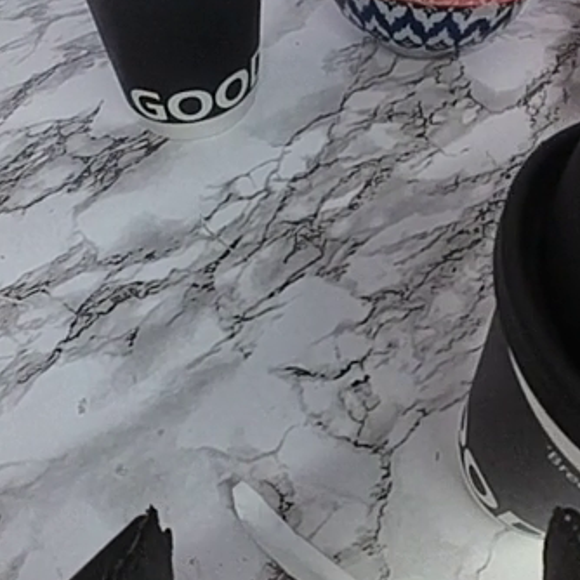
<question>Bucketing x into two bins where bin 0 is the left half, which does the takeout coffee cup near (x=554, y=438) fall in, column 0 or column 1?</question>
<answer>Column 1.</answer>
<question>Does a leftward nudge carry the takeout coffee cup away from the centre or toward the centre of the image?</question>
<answer>Toward the centre.</answer>
